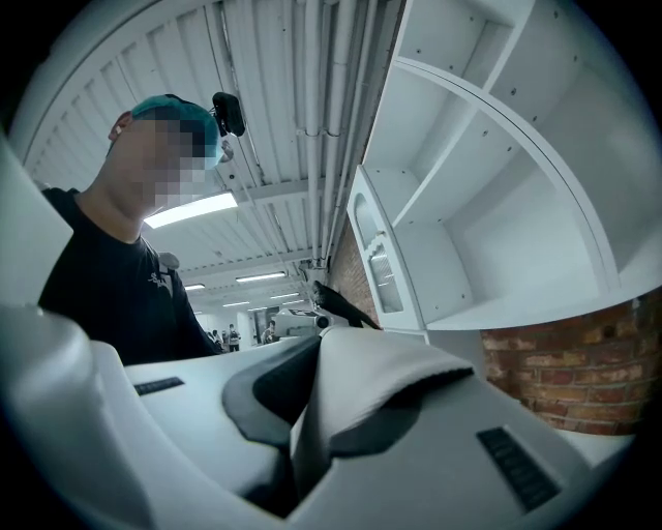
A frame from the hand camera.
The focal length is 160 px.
Input: What distance is the spot at [321, 202] from the camera at?
Output: 5.9 feet
Input: depth from camera for the spot at [194, 187]
Output: 4.6 feet
Input: Determine whether the spot at [302, 267] is located at a distance greater than 5 feet from the camera. (yes/no)
Output: yes
Input: In the actual world, the spot at [302, 267] is how far from the spot at [321, 202]?
Output: 7.0 feet
Input: I'm trying to figure out if the spot at [313, 189] or the spot at [393, 171] is closer to the camera. Which?
Output: the spot at [393, 171]
Input: Depth reading at the spot at [237, 265]?
Output: 10.7 feet
Input: what is distance between the spot at [313, 189] and the spot at [194, 187]
Output: 4.7 feet
